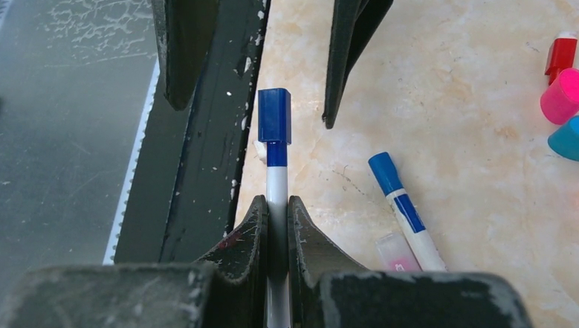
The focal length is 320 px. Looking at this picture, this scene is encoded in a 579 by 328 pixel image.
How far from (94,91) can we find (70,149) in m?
0.074

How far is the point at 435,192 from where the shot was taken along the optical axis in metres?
0.234

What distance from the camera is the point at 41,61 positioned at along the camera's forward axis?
443 millimetres

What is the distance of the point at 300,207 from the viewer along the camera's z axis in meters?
0.126

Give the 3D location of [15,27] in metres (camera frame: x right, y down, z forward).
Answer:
(-0.429, -0.213, 0.496)

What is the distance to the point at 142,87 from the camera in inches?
14.22

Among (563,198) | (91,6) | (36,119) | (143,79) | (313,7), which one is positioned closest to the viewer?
(563,198)

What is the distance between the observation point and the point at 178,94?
12.7 centimetres

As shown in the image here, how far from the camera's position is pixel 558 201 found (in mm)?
207

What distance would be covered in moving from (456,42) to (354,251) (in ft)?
0.621

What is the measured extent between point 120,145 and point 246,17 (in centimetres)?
19.4

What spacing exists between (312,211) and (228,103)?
140 mm

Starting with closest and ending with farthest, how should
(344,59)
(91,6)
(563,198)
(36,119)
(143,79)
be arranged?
(344,59), (563,198), (143,79), (36,119), (91,6)

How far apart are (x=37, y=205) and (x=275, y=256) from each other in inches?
14.90

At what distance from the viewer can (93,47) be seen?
0.414 metres

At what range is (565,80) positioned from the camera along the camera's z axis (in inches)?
7.85

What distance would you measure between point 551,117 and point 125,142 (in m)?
0.379

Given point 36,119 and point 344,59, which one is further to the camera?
point 36,119

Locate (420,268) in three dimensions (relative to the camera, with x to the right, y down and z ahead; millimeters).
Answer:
(88, 70, 215)

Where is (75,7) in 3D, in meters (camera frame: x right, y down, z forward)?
(-0.309, -0.225, 0.456)

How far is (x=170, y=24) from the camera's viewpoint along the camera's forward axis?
0.116 m

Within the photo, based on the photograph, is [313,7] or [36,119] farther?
[36,119]

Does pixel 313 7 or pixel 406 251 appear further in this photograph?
pixel 313 7
